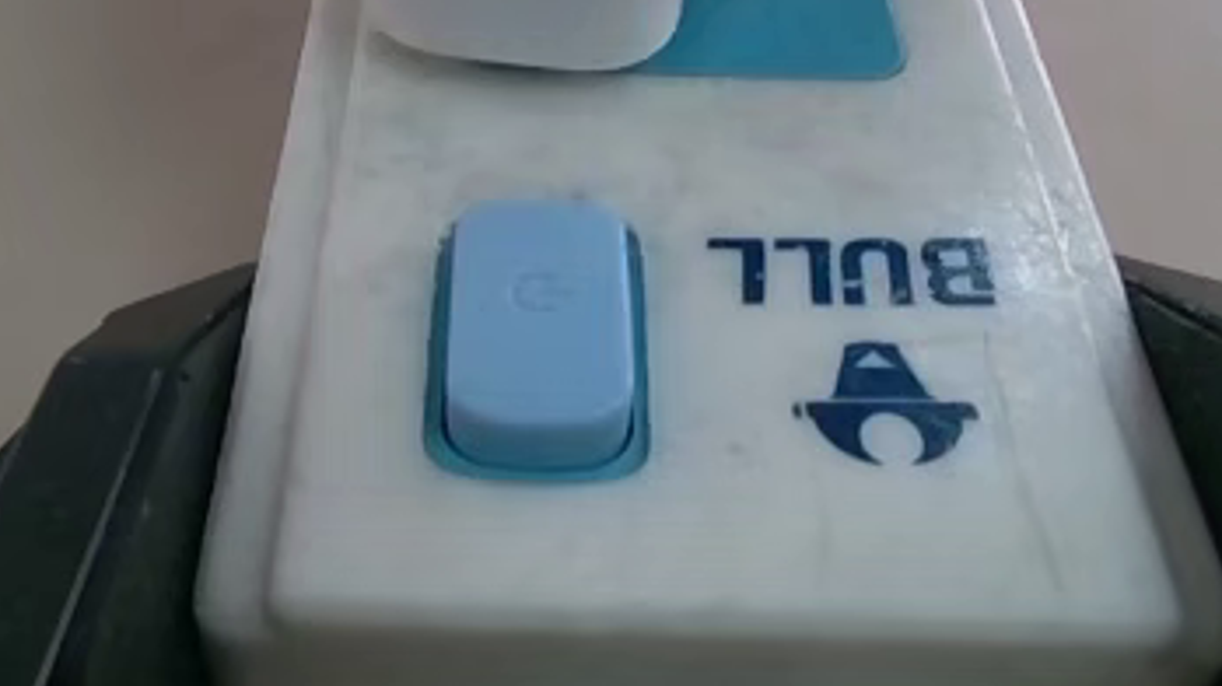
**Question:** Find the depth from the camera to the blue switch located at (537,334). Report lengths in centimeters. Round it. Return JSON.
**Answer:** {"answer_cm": 8}

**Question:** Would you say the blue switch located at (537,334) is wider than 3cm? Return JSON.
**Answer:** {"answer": false}

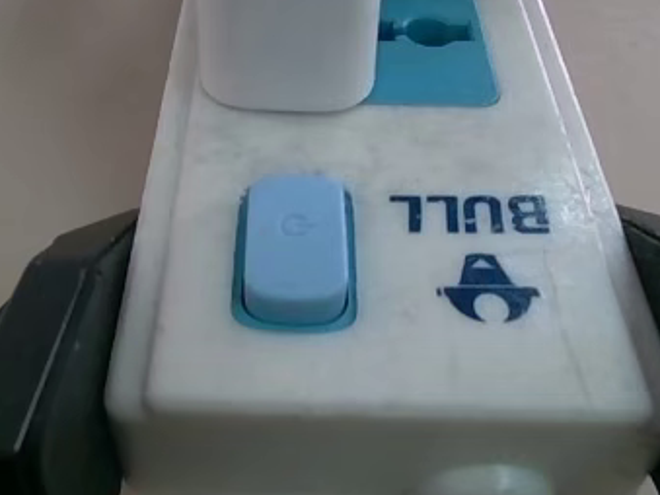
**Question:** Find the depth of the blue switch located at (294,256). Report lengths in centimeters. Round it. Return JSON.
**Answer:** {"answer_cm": 8}

